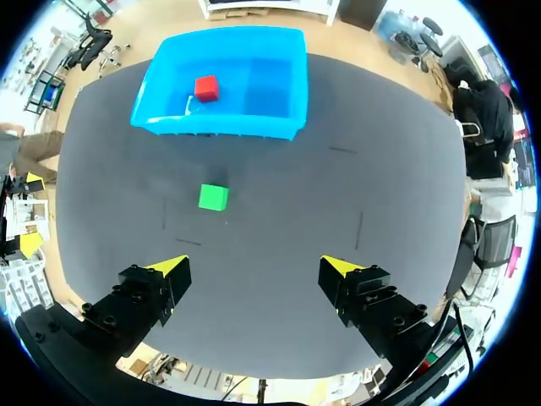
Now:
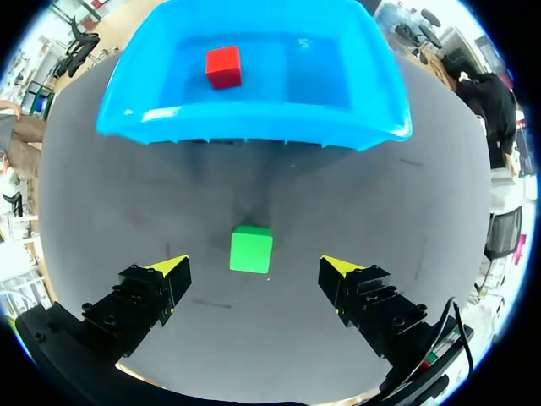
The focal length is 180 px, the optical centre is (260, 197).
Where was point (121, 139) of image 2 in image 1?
[140, 131]
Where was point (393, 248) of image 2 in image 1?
[324, 213]
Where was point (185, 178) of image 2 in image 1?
[181, 156]
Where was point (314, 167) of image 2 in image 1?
[258, 151]
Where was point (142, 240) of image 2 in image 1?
[149, 197]
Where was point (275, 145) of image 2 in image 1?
[234, 138]
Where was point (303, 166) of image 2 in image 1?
[251, 150]
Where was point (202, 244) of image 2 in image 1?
[187, 198]
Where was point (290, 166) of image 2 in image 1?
[243, 150]
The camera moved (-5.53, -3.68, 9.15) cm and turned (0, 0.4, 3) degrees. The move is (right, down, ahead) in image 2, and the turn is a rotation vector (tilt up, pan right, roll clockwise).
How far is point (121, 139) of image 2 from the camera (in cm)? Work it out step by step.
Match in image 1: (140, 131)
Lens distortion: too large to triangulate
Estimated depth ≈ 15.7 cm
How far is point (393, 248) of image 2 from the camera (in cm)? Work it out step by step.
Match in image 1: (324, 213)
Lens distortion: too large to triangulate
Estimated depth ≈ 14.9 cm
